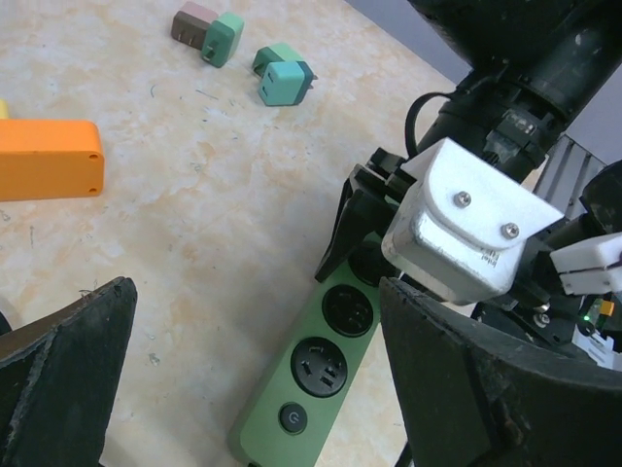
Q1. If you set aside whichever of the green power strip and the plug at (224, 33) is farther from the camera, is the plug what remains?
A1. no

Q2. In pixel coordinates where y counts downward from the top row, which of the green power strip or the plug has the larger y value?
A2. the green power strip

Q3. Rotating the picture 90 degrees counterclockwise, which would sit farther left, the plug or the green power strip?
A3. the plug

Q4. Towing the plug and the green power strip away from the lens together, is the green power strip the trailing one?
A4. yes

